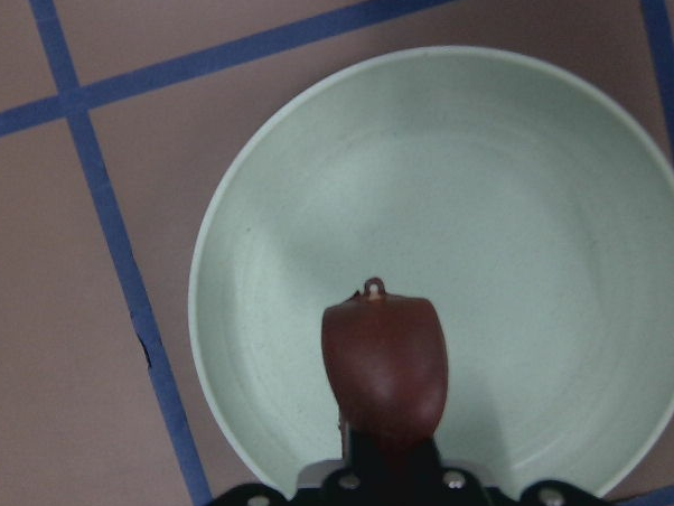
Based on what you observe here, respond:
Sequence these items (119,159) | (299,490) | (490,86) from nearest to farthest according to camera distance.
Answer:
(299,490) → (490,86) → (119,159)

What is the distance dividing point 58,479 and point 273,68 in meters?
0.210

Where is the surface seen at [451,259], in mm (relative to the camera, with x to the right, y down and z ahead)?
(49, 3, 219)

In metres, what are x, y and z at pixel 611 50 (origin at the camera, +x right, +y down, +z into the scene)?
(0.113, -0.083, 0.209)

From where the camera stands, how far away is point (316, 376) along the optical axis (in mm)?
228

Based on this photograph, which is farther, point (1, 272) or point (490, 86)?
point (1, 272)

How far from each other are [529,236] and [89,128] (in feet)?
0.628

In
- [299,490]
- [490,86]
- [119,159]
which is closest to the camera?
[299,490]

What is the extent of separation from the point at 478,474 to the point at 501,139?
12.8 cm

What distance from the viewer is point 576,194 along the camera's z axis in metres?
0.212

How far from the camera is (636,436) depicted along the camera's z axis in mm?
207

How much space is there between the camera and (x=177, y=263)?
0.227 m

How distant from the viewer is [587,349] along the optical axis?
0.221m

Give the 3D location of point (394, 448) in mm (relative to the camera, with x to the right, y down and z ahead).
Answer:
(15, 50, 133)

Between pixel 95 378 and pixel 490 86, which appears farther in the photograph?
pixel 95 378

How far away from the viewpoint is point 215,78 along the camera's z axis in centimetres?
21.6

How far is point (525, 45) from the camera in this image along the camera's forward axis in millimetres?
210

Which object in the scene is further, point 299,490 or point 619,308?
point 619,308

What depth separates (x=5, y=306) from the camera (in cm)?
23.2

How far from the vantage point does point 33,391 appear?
23.7 centimetres

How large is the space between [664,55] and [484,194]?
3.64 inches

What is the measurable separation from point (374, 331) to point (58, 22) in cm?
18.7

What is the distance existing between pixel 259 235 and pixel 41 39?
12.1cm
